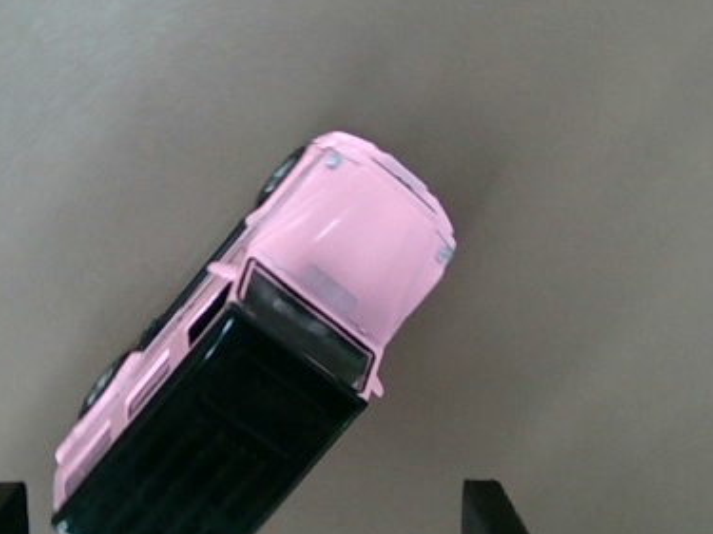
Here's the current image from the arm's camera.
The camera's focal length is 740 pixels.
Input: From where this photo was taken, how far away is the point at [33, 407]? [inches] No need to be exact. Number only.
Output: 8
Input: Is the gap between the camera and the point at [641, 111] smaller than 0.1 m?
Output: No.
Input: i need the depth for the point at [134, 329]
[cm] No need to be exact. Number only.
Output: 21
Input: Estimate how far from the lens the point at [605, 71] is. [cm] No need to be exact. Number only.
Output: 22
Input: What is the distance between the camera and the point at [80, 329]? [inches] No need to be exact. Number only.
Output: 8
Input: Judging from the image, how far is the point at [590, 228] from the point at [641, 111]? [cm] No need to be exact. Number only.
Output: 4
